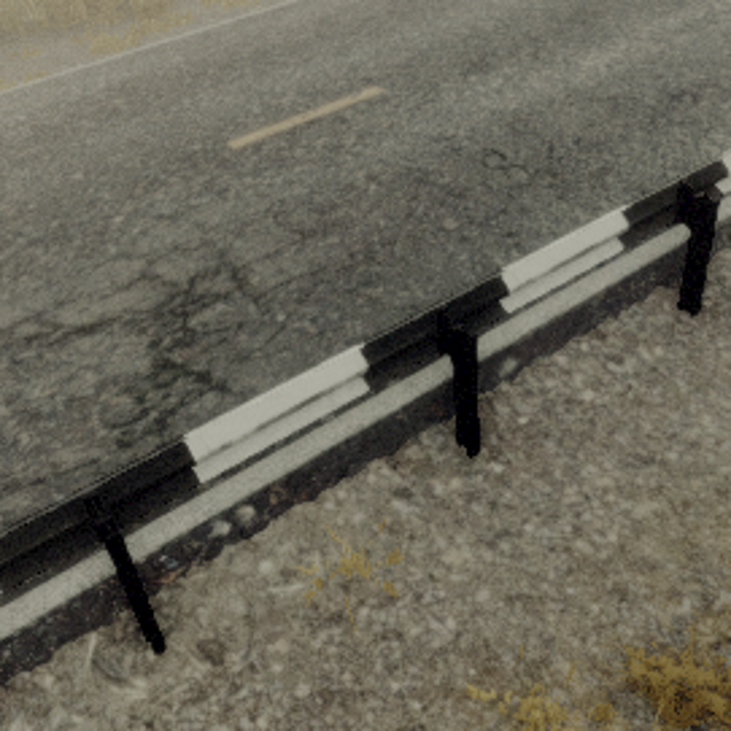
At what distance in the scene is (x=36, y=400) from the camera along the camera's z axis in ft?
18.0

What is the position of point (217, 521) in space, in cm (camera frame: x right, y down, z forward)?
(-81, 84, 473)

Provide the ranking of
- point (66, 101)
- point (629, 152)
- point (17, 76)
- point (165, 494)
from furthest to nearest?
point (17, 76)
point (66, 101)
point (629, 152)
point (165, 494)

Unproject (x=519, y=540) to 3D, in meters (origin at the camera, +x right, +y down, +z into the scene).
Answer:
(0.81, 0.92, 4.63)

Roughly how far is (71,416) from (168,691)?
1.95m

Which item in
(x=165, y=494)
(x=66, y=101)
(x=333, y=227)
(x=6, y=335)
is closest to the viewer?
(x=165, y=494)

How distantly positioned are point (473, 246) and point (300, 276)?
1.31m

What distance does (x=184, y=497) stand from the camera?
15.9 feet

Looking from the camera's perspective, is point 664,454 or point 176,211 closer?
point 664,454

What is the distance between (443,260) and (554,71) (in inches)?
136

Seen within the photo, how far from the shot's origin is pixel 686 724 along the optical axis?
378 cm

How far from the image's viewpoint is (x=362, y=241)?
259 inches

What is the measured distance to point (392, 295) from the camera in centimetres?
605

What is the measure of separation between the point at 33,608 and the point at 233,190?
159 inches

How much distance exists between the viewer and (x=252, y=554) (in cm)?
466

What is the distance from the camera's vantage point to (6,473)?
5.03 meters

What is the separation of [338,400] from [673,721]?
7.02ft

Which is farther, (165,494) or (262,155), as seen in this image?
(262,155)

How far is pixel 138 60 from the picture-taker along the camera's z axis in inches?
403

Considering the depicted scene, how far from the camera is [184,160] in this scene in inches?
307

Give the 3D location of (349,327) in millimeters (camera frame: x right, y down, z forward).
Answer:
(-115, -266, 5825)

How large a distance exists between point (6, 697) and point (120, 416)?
174cm
